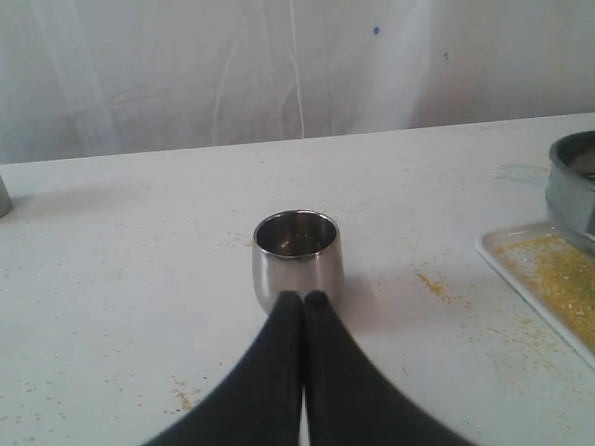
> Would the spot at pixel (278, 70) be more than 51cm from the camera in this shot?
yes
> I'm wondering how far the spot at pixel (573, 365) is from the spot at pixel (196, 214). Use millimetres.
393mm
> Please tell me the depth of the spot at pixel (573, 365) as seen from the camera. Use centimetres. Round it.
32cm
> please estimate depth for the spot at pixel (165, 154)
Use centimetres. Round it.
73cm
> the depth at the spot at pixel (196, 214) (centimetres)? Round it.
54cm
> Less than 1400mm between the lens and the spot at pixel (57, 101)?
yes
